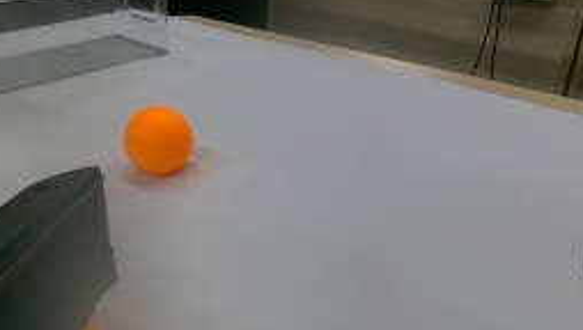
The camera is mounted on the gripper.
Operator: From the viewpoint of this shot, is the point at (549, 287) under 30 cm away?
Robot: yes
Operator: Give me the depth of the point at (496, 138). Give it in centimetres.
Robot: 34.9 cm
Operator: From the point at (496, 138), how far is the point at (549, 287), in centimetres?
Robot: 15.3 cm
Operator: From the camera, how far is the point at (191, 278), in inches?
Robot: 8.7 in
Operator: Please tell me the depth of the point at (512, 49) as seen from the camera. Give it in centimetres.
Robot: 146.2 cm
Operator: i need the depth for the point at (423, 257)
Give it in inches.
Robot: 9.3 in
